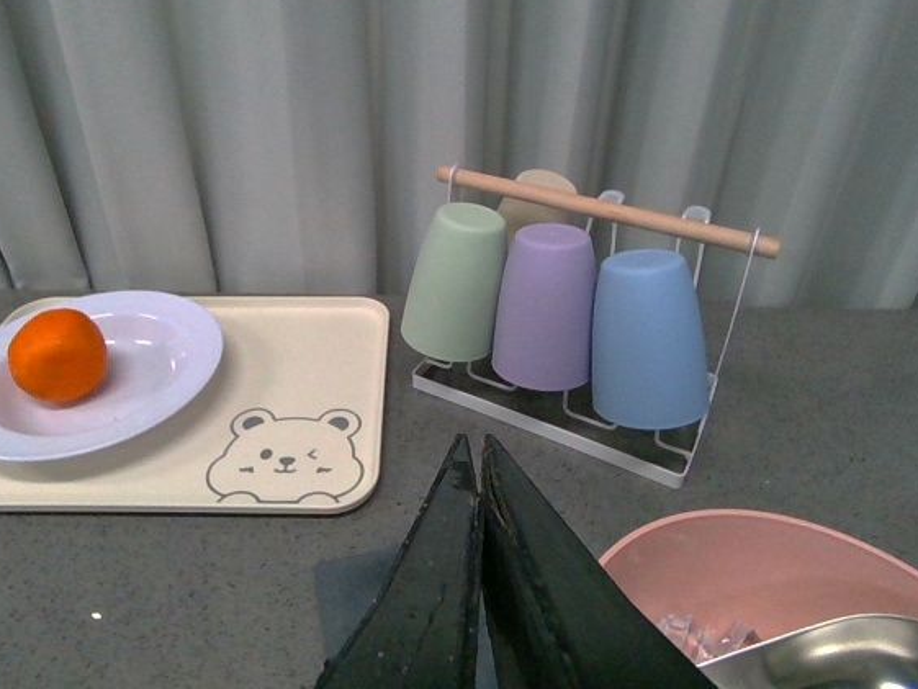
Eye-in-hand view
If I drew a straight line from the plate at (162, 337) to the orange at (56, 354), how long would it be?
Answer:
My estimate is 11.1 centimetres.
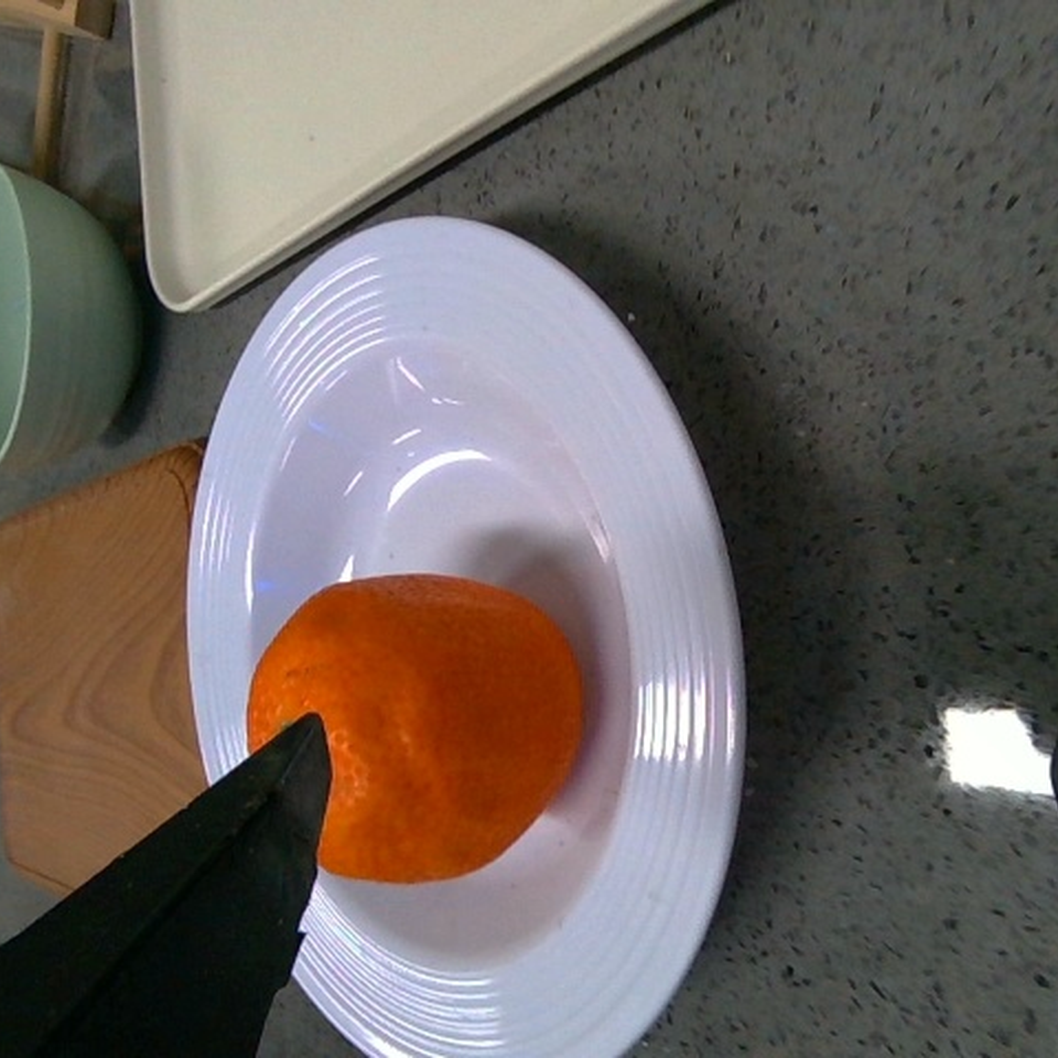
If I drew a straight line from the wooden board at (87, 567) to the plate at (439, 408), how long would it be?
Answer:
My estimate is 28.2 centimetres.
